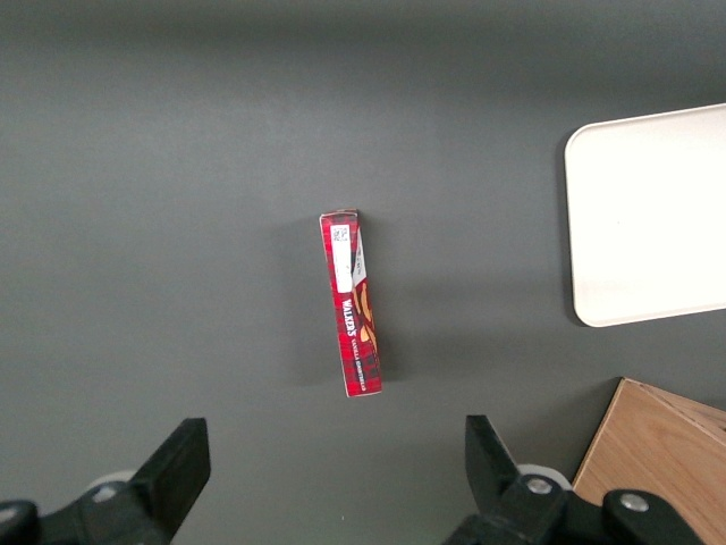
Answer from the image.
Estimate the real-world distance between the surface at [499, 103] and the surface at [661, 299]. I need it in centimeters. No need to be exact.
roughly 34 cm

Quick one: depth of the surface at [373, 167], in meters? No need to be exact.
Looks like 0.56 m.

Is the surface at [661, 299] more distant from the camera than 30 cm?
yes

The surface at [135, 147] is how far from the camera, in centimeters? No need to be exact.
That's 56 cm.

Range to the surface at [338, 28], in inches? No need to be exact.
About 21 in.

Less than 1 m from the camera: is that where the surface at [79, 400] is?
yes

